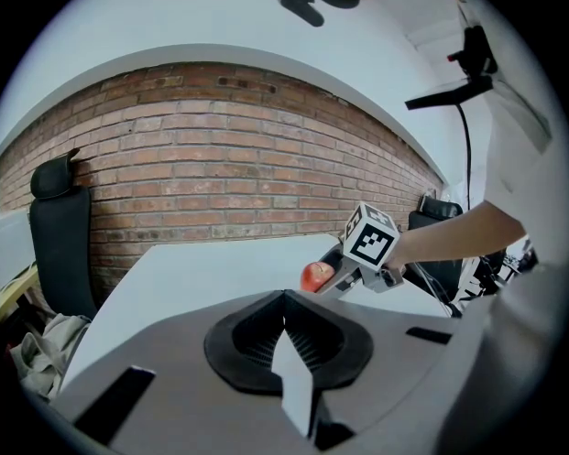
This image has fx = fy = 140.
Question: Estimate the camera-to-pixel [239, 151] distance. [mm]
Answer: 456mm

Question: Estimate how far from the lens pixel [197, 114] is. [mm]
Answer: 356mm

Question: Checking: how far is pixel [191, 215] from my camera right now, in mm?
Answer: 458mm

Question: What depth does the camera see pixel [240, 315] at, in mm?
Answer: 74mm

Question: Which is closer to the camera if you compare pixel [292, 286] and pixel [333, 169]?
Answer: pixel [292, 286]

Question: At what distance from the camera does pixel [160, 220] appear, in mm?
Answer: 415mm

